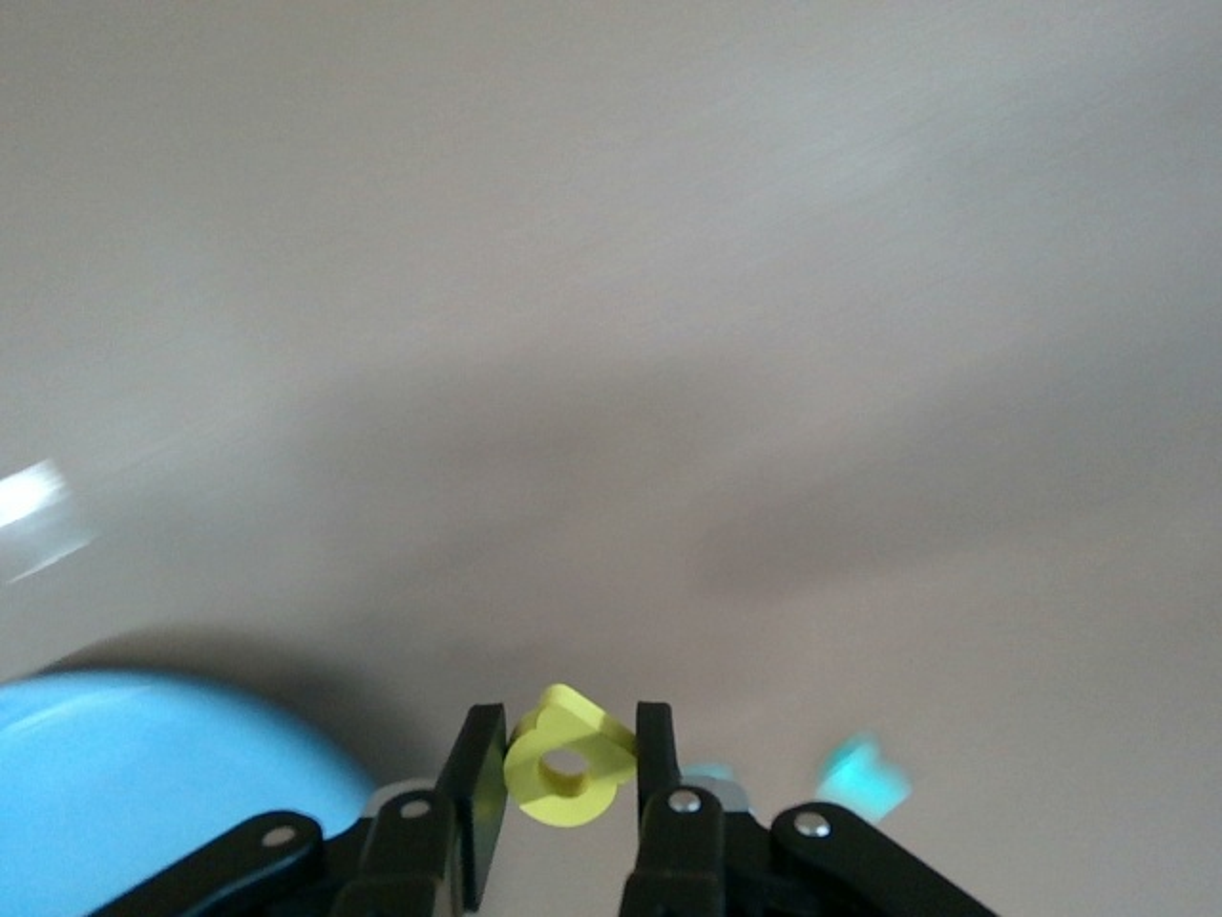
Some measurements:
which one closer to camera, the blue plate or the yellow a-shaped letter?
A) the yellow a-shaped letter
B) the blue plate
A
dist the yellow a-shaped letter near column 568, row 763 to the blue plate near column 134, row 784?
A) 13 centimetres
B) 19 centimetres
B
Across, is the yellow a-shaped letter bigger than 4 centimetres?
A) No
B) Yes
A
